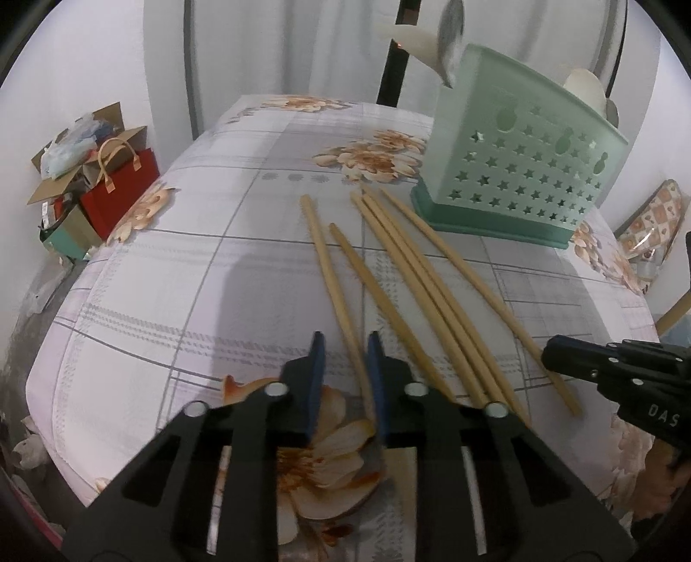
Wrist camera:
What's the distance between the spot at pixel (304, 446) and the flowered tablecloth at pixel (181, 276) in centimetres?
13.6
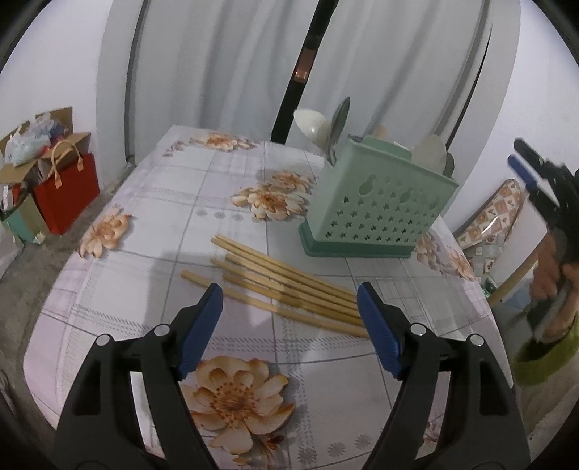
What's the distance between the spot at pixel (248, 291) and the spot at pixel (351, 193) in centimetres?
14.1
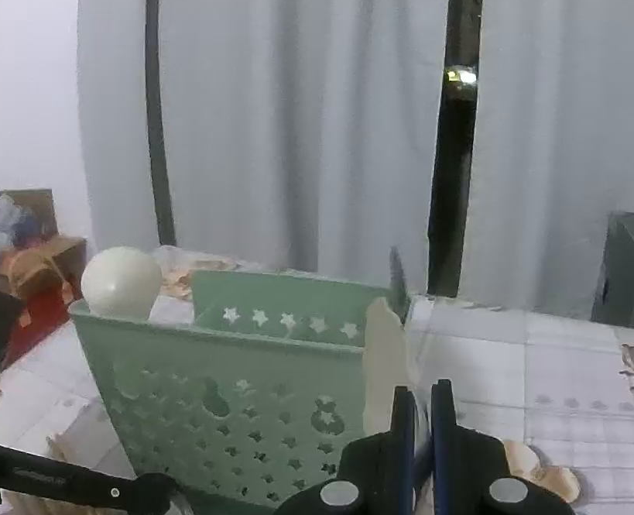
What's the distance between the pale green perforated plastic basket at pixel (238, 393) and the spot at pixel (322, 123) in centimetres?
104.3
